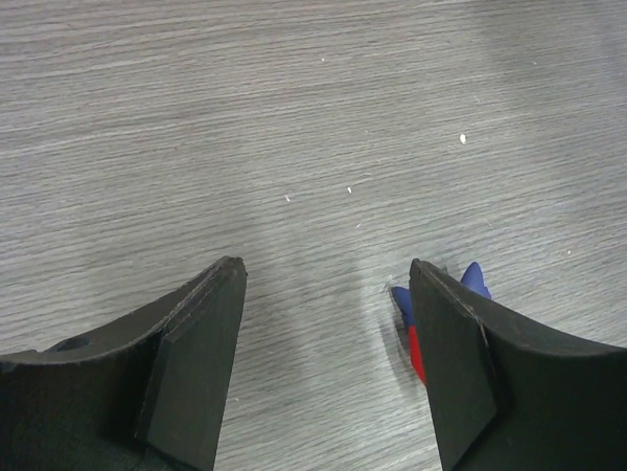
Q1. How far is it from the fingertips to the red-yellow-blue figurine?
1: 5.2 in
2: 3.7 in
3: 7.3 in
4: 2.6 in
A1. 2

